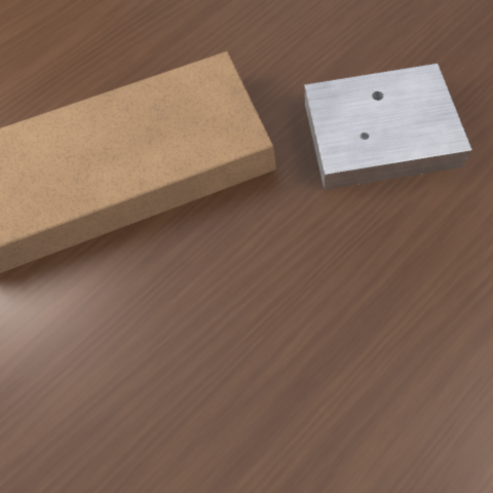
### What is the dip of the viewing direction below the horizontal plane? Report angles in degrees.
65 degrees

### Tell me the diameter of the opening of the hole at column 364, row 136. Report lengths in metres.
0.005 m

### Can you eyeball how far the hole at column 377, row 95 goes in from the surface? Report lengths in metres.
0.006 m

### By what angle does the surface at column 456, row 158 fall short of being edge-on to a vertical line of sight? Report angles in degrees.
0 degrees

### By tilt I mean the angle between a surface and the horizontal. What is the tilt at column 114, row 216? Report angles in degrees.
90 degrees

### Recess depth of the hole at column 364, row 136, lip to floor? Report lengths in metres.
0.004 m

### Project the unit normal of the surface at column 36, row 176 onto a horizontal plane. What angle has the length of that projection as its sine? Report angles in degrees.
0 degrees

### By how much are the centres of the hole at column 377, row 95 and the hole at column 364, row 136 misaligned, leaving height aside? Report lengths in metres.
0.032 m

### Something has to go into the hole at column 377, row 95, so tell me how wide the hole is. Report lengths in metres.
0.007 m

